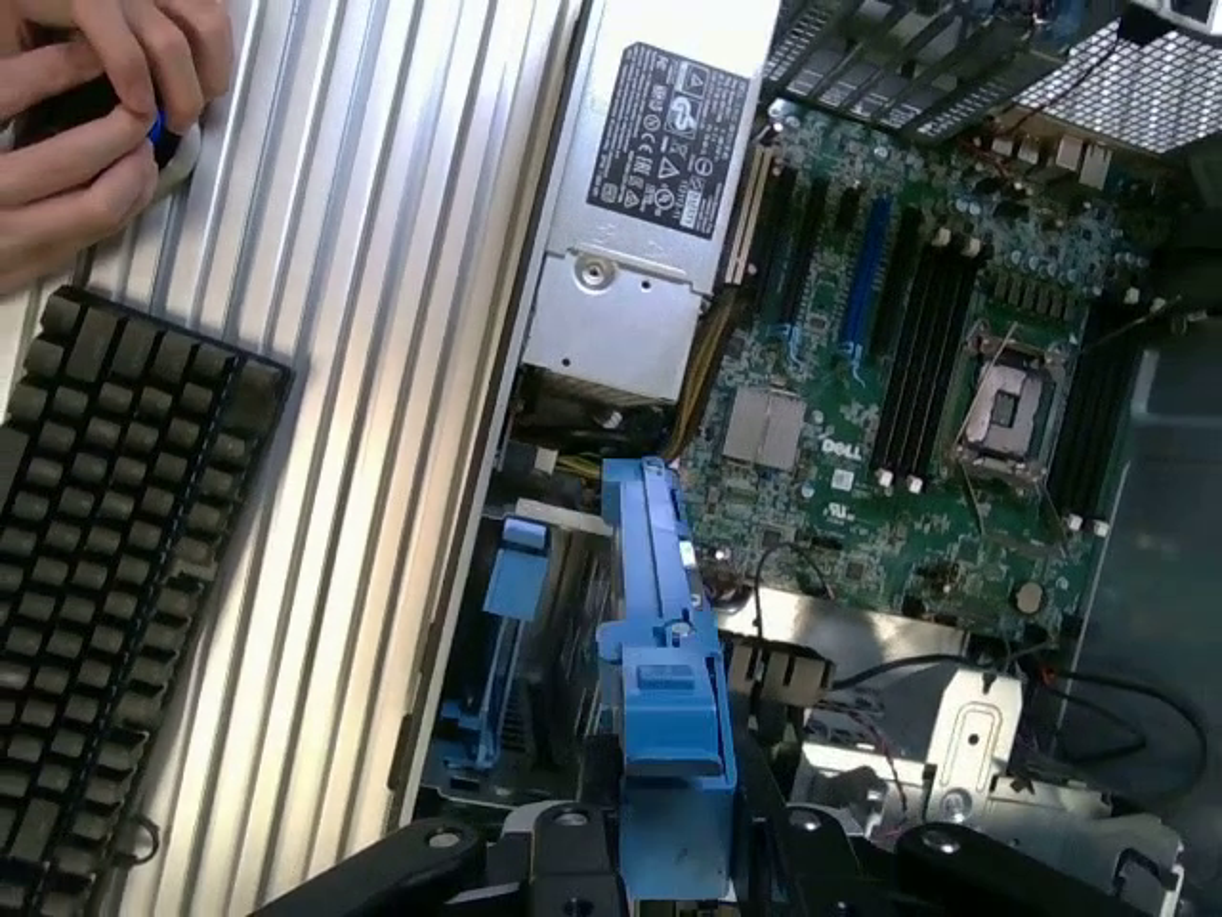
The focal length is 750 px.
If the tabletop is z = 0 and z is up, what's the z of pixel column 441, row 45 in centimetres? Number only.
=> 0.0
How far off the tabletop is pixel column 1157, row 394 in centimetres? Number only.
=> 2.8
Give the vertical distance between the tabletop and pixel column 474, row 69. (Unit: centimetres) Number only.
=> 0.0
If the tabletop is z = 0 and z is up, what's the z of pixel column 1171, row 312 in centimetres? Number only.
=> 3.1
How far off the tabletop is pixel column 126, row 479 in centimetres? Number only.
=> 4.0
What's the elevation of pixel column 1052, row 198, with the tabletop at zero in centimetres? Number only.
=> 2.0
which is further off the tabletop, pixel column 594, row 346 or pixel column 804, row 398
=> pixel column 594, row 346
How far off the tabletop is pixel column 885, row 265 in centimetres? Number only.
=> 2.0
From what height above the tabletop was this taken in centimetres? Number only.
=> 45.1
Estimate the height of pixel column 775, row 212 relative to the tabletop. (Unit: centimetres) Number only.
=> 2.6
